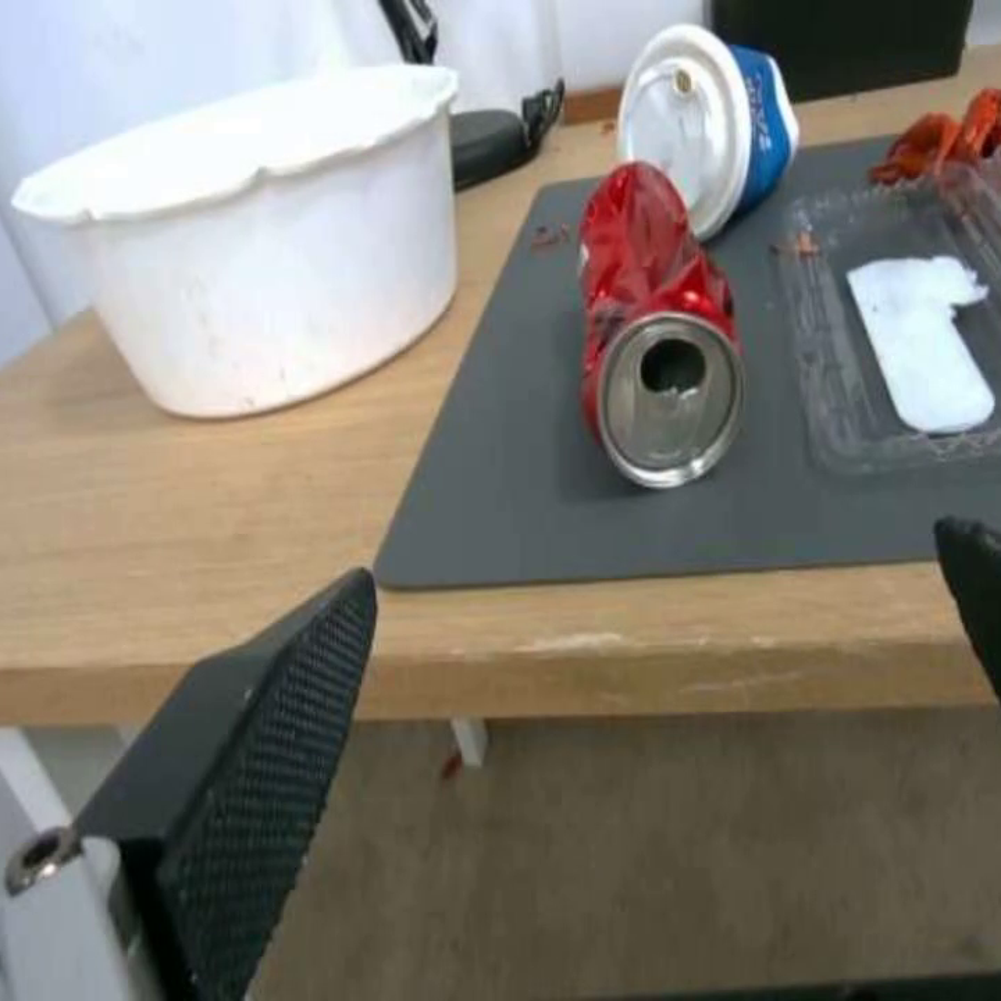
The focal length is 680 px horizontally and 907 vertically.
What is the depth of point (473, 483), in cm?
28.8
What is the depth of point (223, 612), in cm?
26.3
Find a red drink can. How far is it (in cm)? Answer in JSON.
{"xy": [654, 335], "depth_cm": 23.4}
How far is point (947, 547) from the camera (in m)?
0.11
